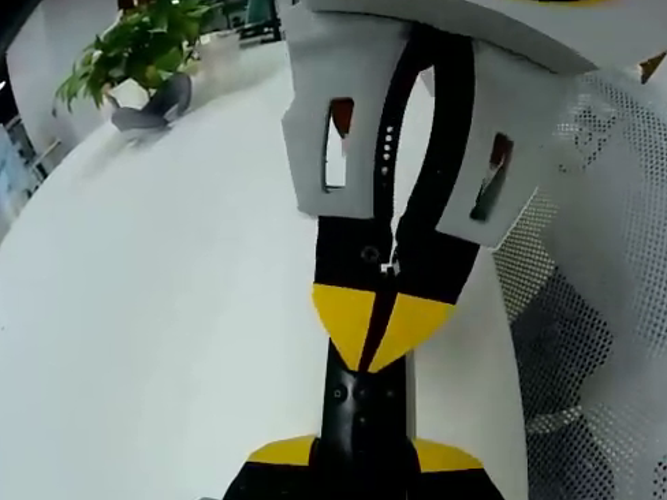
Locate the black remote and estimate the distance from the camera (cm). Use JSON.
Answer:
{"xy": [360, 471], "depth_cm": 8.7}

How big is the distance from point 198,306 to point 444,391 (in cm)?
15.8

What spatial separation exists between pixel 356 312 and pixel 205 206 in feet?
0.680

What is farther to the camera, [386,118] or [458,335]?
[458,335]

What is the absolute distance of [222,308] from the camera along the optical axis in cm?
17.2

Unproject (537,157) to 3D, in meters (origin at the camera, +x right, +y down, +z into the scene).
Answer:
(0.054, -0.028, 0.062)

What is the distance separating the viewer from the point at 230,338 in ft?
0.518

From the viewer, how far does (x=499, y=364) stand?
0.421 feet

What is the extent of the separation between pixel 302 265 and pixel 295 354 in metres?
0.061

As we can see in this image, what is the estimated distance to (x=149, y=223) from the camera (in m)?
0.246

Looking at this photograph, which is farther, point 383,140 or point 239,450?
point 239,450

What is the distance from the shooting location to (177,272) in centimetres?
19.8

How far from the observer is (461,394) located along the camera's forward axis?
0.121 metres

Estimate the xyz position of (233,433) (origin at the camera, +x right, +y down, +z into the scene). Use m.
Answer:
(-0.055, 0.091, 0.121)

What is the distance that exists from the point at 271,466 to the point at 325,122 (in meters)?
0.101

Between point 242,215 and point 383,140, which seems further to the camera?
point 242,215

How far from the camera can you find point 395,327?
9.4cm

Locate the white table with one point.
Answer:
(120,354)

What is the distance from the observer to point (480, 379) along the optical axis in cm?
12.5
